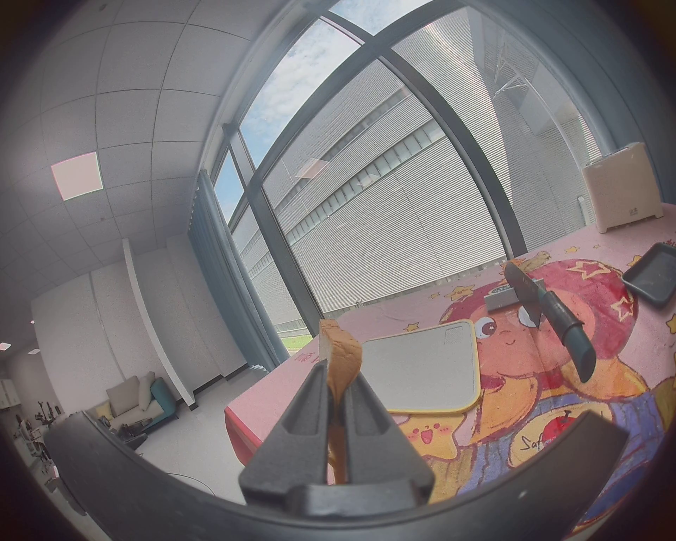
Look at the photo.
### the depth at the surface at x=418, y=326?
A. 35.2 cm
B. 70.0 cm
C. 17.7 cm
A.

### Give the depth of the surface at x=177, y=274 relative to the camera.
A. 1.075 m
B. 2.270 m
B.

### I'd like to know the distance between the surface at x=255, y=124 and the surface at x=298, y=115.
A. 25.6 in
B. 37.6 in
A.

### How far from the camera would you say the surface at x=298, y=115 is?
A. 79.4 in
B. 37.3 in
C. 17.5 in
B.

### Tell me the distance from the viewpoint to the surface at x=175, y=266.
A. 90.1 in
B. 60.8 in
A.

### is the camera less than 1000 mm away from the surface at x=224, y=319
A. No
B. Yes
A.

